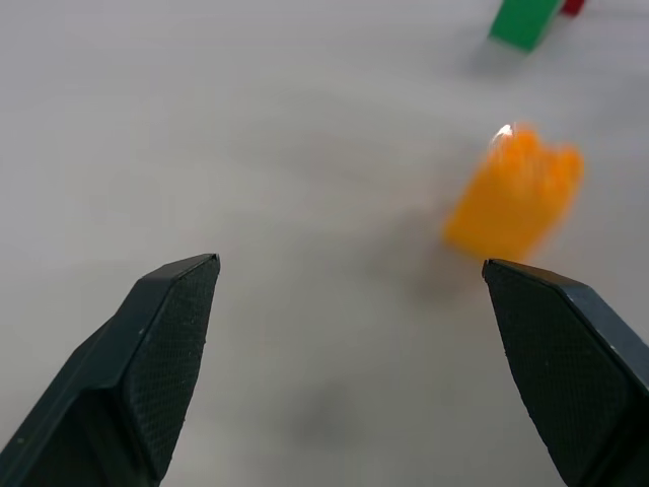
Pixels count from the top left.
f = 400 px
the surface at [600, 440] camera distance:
0.061m
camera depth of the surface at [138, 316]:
0.066m
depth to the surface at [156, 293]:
0.071m
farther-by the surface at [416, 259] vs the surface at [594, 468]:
0.089m
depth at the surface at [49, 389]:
0.057m
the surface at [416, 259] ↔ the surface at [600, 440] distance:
0.095m
